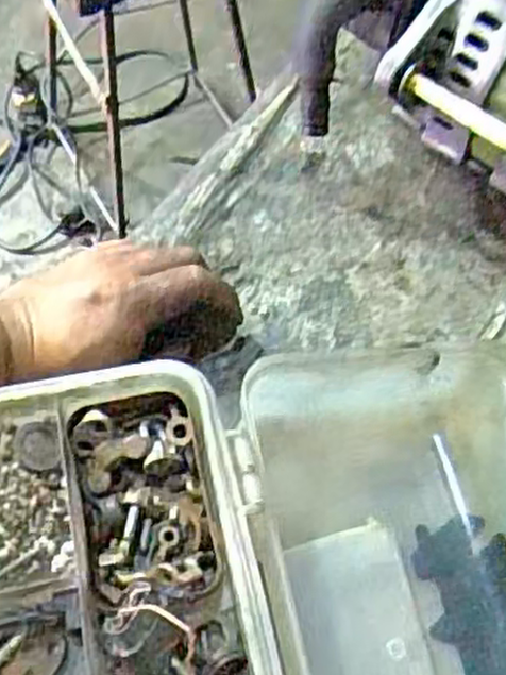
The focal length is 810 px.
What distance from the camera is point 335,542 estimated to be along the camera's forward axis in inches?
16.65

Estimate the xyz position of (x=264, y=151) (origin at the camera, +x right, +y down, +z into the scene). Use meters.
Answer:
(0.008, -0.130, 0.588)

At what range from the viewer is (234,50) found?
137.2cm

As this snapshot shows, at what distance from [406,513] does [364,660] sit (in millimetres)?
93

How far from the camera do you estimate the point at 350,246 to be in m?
0.554

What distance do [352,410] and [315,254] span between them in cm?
12.8

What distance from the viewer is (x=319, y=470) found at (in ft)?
1.496

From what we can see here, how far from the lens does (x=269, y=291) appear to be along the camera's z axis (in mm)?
536

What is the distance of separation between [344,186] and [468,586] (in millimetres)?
285

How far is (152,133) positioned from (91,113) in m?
0.100

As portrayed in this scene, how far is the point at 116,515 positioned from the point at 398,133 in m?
0.363

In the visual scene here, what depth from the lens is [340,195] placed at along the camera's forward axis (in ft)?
1.886

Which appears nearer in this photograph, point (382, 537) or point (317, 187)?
point (382, 537)

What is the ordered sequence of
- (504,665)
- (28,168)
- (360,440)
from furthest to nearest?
(28,168) > (360,440) > (504,665)

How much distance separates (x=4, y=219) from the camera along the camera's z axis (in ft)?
3.991

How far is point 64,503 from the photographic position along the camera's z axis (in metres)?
0.367

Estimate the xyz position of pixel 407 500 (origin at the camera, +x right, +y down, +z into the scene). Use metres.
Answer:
(0.089, 0.094, 0.463)

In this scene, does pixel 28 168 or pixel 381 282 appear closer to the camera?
pixel 381 282

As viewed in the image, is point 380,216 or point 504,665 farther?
point 380,216

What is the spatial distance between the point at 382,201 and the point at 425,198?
0.099ft

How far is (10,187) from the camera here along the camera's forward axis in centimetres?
125.5

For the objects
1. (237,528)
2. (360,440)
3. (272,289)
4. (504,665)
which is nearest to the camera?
(237,528)

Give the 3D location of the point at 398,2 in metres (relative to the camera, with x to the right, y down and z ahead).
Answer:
(0.090, -0.207, 0.526)
